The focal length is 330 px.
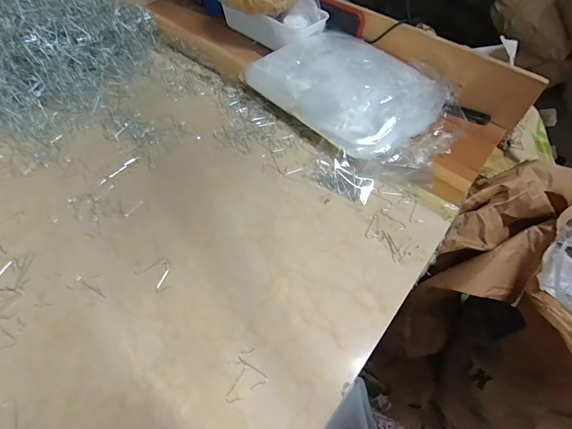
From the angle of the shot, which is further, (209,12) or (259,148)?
(209,12)

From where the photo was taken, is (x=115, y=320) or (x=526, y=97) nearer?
(x=115, y=320)

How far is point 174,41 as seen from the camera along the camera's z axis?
608 mm

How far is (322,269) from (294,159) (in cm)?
17.1

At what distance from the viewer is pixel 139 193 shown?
1.378 feet

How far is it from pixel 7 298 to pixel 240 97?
398mm

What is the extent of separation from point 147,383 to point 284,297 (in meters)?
0.149

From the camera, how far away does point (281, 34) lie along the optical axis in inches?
22.26

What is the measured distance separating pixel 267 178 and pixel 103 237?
21.0 centimetres

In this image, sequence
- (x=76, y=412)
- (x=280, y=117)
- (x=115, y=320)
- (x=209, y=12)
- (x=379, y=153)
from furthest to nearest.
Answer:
1. (x=209, y=12)
2. (x=280, y=117)
3. (x=379, y=153)
4. (x=115, y=320)
5. (x=76, y=412)

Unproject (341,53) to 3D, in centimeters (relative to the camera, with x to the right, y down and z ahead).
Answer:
(8.6, -25.0, 51.2)

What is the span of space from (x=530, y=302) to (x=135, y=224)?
1.785ft

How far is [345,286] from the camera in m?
0.367

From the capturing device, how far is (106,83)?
529mm

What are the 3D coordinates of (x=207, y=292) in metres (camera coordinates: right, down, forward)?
(-0.084, 0.083, 0.352)

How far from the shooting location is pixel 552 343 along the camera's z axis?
45.3 centimetres

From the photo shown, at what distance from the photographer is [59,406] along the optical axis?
28.8 cm

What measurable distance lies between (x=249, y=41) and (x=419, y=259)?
0.497 m

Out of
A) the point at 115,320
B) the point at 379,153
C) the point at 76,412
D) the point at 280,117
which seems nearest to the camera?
the point at 76,412

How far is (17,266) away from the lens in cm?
35.8

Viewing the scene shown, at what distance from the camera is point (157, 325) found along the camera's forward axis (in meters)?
0.330

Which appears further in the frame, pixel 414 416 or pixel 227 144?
pixel 414 416

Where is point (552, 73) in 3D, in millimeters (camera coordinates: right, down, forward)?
(1059, -560, 1313)
